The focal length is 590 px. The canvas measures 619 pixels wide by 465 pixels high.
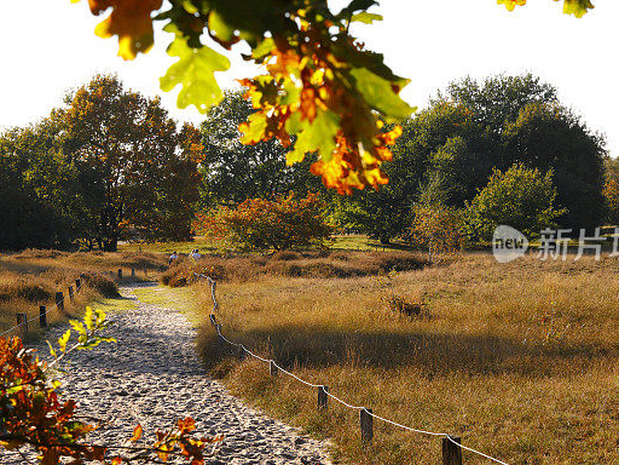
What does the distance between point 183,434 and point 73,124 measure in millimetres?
45579

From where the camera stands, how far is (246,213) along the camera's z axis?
121 feet

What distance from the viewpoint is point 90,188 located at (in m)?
43.7

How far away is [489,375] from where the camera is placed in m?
9.79

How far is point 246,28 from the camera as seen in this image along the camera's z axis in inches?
42.8

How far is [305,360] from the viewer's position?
35.8ft

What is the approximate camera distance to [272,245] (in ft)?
123

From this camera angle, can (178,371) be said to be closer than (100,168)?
Yes

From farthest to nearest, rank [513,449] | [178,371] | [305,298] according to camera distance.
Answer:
[305,298], [178,371], [513,449]

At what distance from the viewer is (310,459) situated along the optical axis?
7126mm

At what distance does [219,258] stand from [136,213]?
14149mm

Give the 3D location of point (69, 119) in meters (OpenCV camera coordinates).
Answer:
(-18.40, -8.66, 44.21)

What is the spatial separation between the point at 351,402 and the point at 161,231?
40.2 metres

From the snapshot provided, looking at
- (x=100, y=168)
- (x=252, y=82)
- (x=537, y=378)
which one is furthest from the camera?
(x=100, y=168)

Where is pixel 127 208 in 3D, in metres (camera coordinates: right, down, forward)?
(-14.50, -1.88, 46.05)

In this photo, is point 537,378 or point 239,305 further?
point 239,305

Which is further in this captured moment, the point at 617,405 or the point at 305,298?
the point at 305,298

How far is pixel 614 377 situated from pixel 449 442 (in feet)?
15.9

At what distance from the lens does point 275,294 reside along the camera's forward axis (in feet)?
67.5

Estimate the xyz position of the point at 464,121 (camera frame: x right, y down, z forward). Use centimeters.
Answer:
(1320, -943, 5121)

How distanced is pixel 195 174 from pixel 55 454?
46358mm

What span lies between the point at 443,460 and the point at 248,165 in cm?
4834

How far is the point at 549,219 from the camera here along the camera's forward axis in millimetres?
42481
